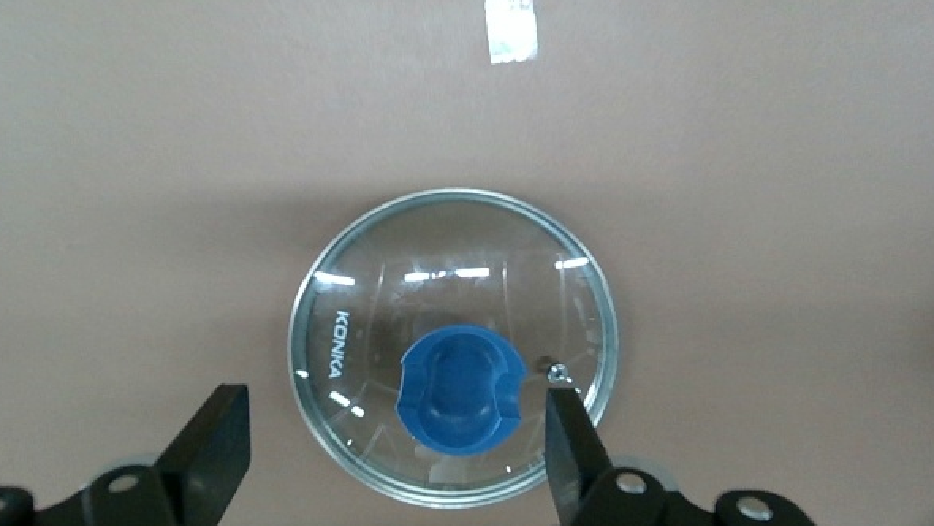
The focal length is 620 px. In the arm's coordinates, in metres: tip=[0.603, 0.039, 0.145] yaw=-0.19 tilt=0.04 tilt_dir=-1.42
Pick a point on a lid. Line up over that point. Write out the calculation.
Lid: pixel (385, 297)
Going straight down, the gripper lands at: (413, 259)
Gap right in the image ≈ -0.015 m
Gap up in the image ≈ -0.019 m
Image right, in the arm's axes = (cos(yaw), sin(yaw)) = (cos(-0.19), sin(-0.19)) = (0.982, -0.189)
Image up, in the arm's axes = (-sin(yaw), cos(yaw)) = (0.189, 0.982)
Move = gap right · image right + gap up · image up = -0.015 · (0.982, -0.189) + (-0.019) · (0.189, 0.982) = (-0.018, -0.016) m
Goal = tip + move = (0.603, 0.039) + (-0.018, -0.016) = (0.585, 0.023) m
Length of the move = √((-0.018)² + (-0.016)²) = 0.024 m
Lined up before moving (within 0.02 m)? 0.024 ≥ 0.02, so no
